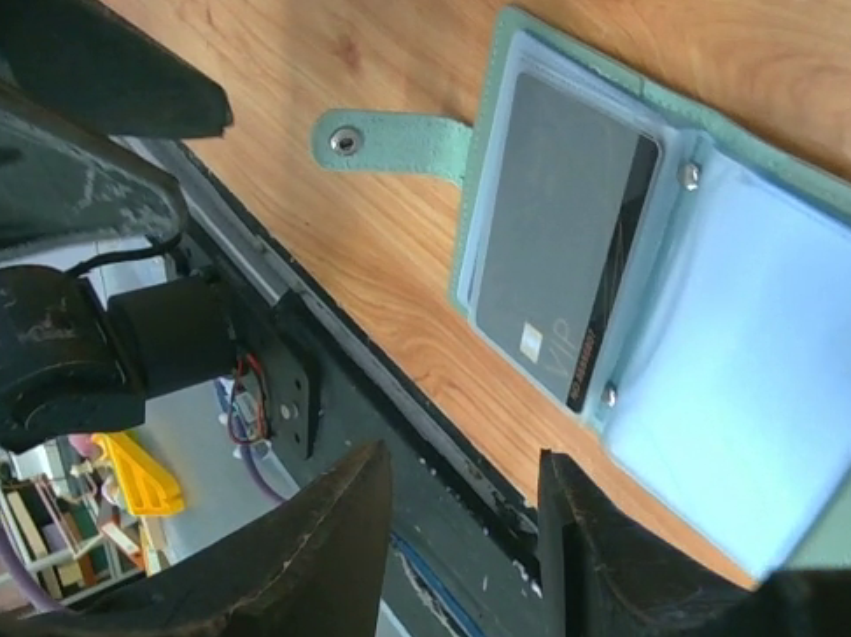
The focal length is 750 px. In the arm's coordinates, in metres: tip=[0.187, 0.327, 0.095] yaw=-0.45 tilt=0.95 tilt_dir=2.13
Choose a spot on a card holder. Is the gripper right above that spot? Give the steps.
Card holder: pixel (780, 338)
Going straight down, the gripper lands at: (689, 361)
Offset right in the picture: about 0.024 m
Offset up in the picture: about 0.013 m
Picture right, in the arm's axes = (cos(yaw), sin(yaw)) = (cos(-0.45), sin(-0.45)) = (0.900, -0.435)
Picture up, in the arm's axes = (-sin(yaw), cos(yaw)) = (0.435, 0.900)
Move = offset right * picture right + offset up * picture up = 0.024 * (0.900, -0.435) + 0.013 * (0.435, 0.900) = (0.027, 0.001) m
New position = tip + move = (0.187, 0.327) + (0.027, 0.001) = (0.214, 0.328) m
Length of the move = sqrt(0.027^2 + 0.001^2) = 0.027 m
Lined up (within 0.02 m)? 0.027 >= 0.02, so no
